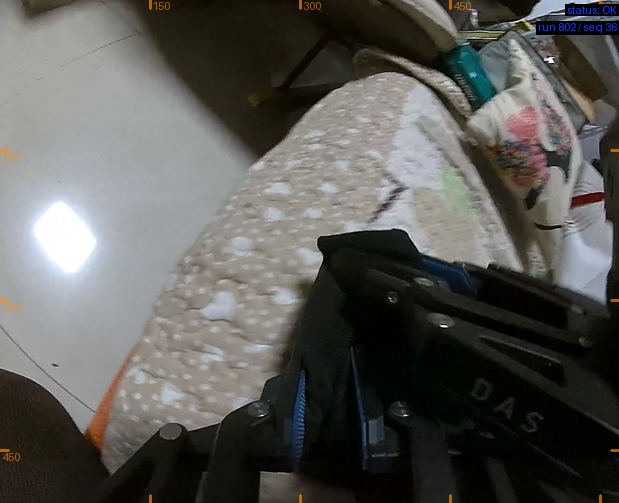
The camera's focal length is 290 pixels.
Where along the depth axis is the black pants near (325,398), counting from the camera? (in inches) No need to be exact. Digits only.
4
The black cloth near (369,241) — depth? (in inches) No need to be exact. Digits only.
6
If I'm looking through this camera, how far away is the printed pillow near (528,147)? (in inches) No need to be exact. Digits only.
14
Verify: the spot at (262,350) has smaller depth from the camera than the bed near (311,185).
Yes
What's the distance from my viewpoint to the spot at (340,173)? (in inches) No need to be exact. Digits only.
9
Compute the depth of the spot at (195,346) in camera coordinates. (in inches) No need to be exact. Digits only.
5
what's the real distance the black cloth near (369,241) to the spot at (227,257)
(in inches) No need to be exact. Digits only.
3
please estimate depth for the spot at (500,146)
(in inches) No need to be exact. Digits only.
14
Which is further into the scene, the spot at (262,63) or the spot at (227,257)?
spot at (262,63)
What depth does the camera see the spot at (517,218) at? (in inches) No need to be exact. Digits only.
20
